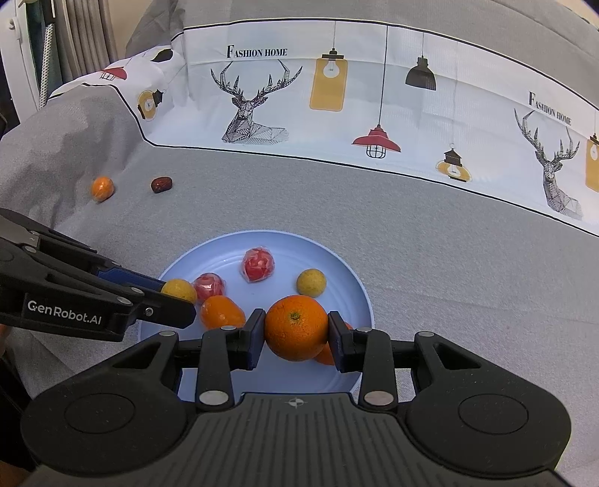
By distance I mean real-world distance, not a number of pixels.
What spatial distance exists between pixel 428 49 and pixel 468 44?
8.9 centimetres

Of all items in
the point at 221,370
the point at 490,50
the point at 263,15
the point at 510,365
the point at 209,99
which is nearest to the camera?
the point at 221,370

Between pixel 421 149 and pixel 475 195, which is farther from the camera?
pixel 421 149

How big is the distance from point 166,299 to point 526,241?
17.09 inches

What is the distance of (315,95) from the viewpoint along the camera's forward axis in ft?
1.491

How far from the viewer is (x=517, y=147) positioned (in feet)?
1.232

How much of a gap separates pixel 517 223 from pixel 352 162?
0.915 feet

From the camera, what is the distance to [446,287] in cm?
26.1

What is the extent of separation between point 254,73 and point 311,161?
0.249m

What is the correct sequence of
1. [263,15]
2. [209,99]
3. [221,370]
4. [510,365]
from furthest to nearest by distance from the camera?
[209,99] > [263,15] > [510,365] > [221,370]

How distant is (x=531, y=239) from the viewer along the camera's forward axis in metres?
0.305

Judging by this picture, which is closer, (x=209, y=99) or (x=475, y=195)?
(x=475, y=195)

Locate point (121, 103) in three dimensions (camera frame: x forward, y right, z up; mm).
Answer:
(379, -315, 265)

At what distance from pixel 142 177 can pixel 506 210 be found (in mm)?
590

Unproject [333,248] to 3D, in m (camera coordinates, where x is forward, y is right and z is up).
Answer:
(0.302, 0.039, 0.003)

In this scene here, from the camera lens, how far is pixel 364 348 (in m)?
0.097

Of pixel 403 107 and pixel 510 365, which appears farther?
pixel 403 107

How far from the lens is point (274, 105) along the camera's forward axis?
475 mm

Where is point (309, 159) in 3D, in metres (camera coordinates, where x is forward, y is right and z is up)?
(0.423, 0.019, 0.143)

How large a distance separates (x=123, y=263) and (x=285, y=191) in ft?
0.744

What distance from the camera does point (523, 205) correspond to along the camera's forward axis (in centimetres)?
35.6

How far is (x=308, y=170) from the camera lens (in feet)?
1.312

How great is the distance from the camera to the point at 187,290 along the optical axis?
175 millimetres
